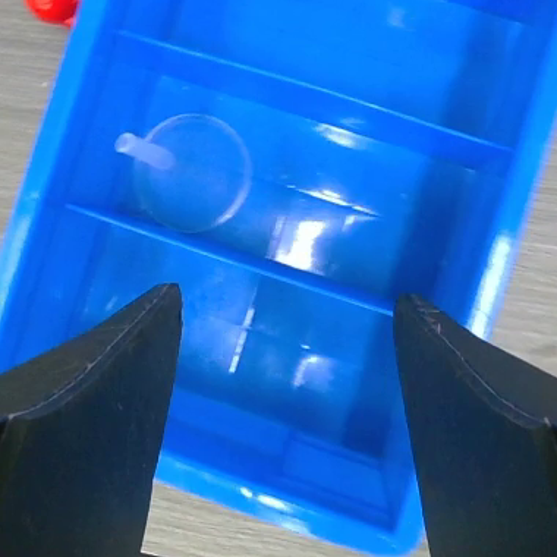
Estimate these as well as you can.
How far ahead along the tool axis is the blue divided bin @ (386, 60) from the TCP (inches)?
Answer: approximately 7.4 inches
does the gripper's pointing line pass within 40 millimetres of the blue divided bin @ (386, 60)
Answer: no
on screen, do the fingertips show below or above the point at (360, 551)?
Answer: above
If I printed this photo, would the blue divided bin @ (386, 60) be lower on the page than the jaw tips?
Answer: no
